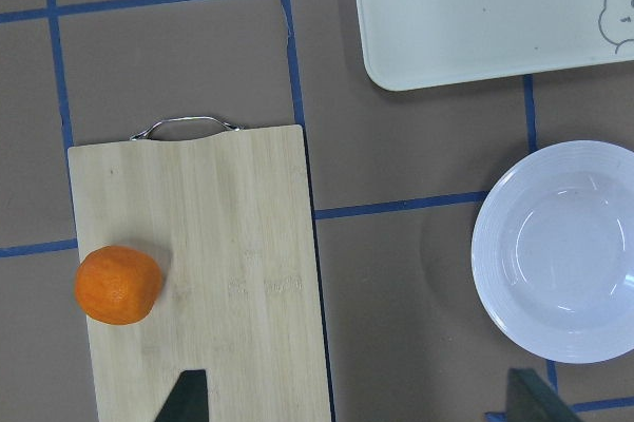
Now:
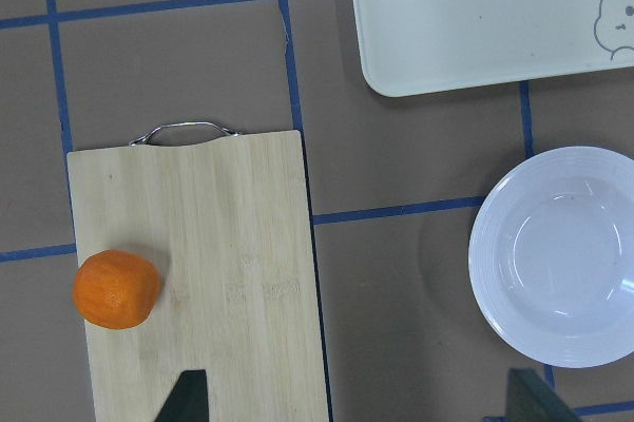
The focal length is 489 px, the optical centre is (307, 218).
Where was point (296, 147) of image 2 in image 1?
[298, 142]
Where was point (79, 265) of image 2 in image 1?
[80, 261]
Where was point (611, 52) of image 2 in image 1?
[616, 45]
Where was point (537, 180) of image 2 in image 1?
[541, 175]
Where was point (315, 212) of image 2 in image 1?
[317, 207]
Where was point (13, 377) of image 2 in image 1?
[15, 372]
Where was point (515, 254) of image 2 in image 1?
[518, 249]
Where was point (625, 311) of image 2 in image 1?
[628, 307]
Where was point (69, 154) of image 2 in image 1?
[69, 149]
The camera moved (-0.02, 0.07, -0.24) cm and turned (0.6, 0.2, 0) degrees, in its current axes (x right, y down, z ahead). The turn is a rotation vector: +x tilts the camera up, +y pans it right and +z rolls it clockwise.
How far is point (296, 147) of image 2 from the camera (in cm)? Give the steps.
In image 1: (298, 142)
Lens distortion: small
With the camera's turn undone = (298, 142) rotated by (-0.6, -0.2, 0) degrees = (296, 147)
Disparity in x = 296 − 296 = 0 px, too small to triangulate
Estimated depth ≈ 50.5 cm
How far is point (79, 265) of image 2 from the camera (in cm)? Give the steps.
In image 1: (80, 261)
Lens distortion: small
With the camera's turn undone = (80, 261) rotated by (-0.6, -0.2, 0) degrees = (78, 266)
Disparity in x = 78 − 79 = -1 px, too small to triangulate
Estimated depth ≈ 51.3 cm
